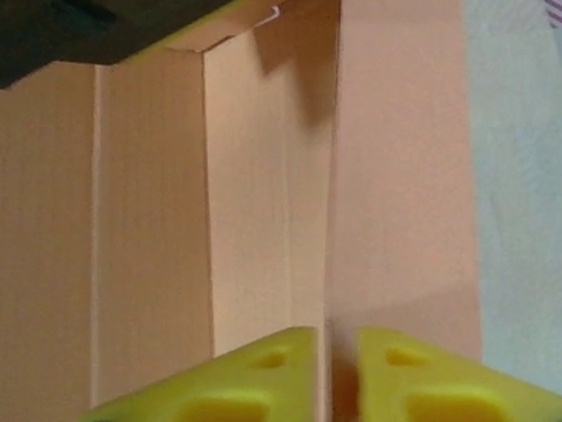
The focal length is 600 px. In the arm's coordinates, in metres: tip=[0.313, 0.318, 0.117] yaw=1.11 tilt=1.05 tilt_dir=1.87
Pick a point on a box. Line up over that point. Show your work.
Box: at (64, 237)
Going straight down, the gripper lands at: (333, 358)
Gap right in the picture: about 0.005 m (as if seen from straight overhead; perspective puts the point's pixel left of the landing spot)
Gap up in the picture: about 0.021 m
Picture right, in the arm's axes = (cos(yaw), sin(yaw)) = (cos(1.11), sin(1.11)) = (0.445, 0.896)
Picture up, in the arm's axes = (-sin(yaw), cos(yaw)) = (-0.896, 0.445)
Move = gap right * picture right + gap up * picture up = 0.005 * (0.445, 0.896) + 0.021 * (-0.896, 0.445) = (-0.017, 0.014) m
Goal = tip + move = (0.313, 0.318) + (-0.017, 0.014) = (0.296, 0.332) m
Length of the move = sqrt((-0.017)^2 + 0.014^2) = 0.022 m
Lined up before moving (within 0.02 m)? 0.022 >= 0.02, so no
